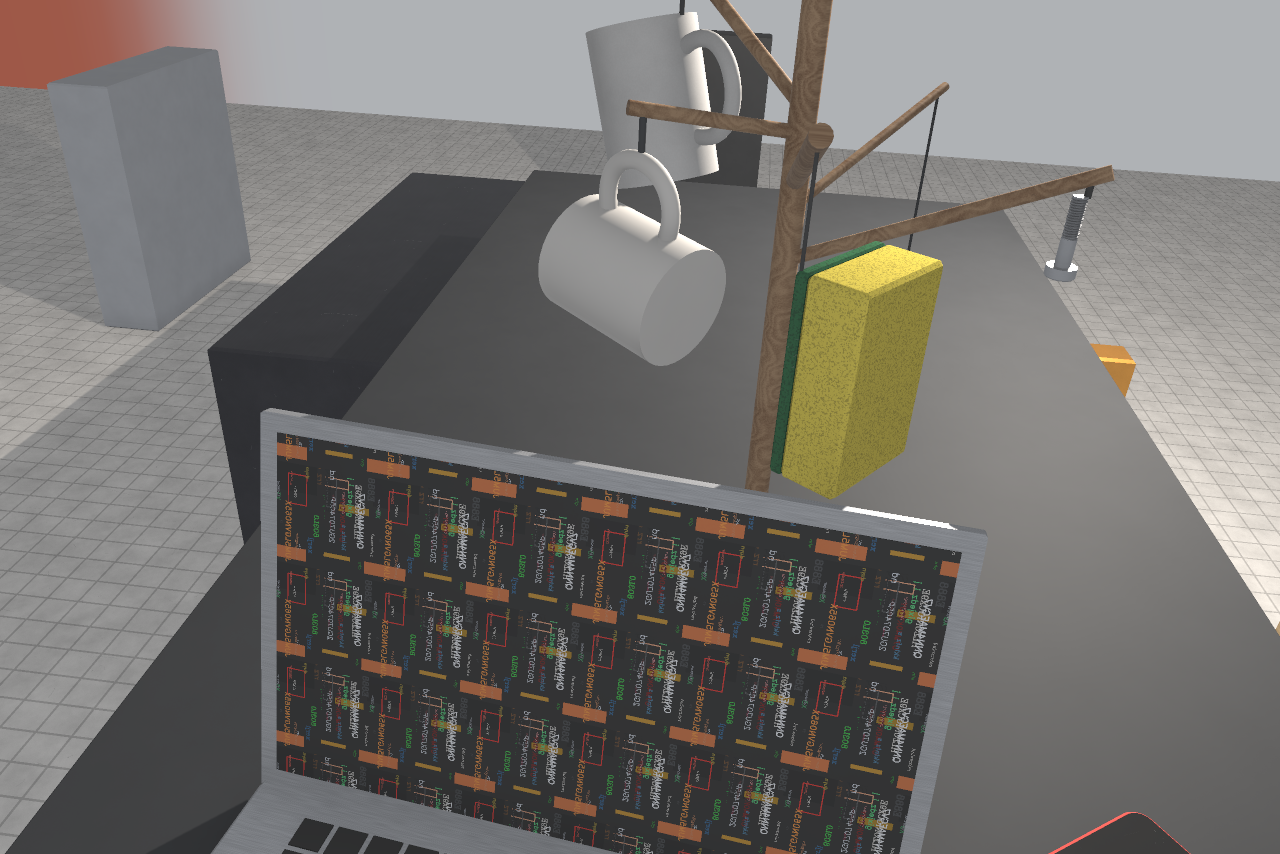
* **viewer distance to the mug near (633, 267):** 50.9 cm
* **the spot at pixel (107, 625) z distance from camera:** 157.8 cm
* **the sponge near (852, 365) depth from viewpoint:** 42.8 cm
